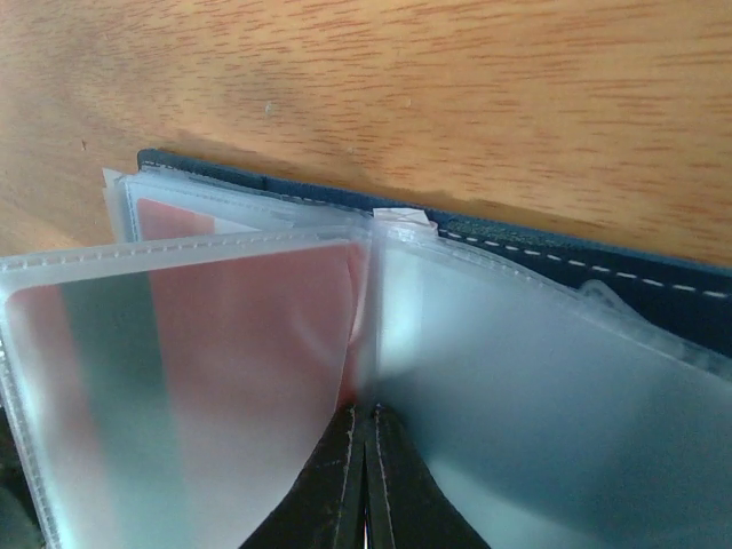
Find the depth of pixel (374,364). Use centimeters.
8.5
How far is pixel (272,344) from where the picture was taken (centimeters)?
7.8
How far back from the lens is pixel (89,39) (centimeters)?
13.5
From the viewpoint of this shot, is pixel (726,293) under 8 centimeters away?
Yes
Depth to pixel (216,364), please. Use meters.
0.073
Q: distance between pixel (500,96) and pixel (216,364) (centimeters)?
6.0
